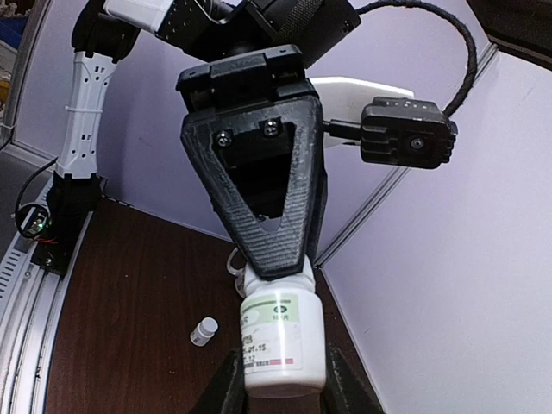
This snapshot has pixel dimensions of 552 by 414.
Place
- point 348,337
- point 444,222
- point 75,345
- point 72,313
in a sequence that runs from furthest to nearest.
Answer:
point 348,337, point 444,222, point 72,313, point 75,345

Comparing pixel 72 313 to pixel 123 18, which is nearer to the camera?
pixel 123 18

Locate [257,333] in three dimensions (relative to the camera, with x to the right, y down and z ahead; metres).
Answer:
(-0.007, 0.039, 0.083)

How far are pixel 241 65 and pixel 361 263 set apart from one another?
2.717 ft

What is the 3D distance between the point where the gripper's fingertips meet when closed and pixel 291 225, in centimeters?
4.8

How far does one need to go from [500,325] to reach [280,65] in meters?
0.68

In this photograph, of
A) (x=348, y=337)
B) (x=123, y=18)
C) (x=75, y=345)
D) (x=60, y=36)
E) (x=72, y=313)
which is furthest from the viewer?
(x=348, y=337)

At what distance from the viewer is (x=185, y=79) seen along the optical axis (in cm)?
12.4

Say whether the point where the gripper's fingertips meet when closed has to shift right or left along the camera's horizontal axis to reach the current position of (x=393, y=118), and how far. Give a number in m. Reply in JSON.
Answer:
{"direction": "right", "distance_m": 0.056}

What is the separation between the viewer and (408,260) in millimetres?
740

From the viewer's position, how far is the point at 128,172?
649mm

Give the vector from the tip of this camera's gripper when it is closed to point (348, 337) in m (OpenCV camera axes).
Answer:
(0.188, 0.316, 0.654)

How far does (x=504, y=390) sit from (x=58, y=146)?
3.737ft

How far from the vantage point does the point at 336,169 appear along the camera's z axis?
31.82 inches

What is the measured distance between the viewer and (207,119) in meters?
0.13

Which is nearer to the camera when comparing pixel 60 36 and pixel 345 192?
pixel 60 36

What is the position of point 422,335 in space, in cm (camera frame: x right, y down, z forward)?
(35.4, 32.6, 62.0)

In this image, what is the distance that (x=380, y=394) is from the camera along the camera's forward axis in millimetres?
628

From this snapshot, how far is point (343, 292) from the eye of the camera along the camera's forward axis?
88.1 centimetres

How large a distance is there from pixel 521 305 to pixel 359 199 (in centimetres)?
57.2

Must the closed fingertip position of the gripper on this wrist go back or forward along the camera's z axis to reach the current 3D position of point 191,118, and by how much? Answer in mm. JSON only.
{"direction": "forward", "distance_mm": 35}

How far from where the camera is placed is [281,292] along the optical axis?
9.0 cm

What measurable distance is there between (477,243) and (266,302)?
701 mm

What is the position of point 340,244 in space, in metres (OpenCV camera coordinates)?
(0.202, 0.133, 0.966)

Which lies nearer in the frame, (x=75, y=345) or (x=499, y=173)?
(x=75, y=345)

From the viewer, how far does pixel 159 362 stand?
0.40 meters

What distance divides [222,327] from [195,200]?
350 mm
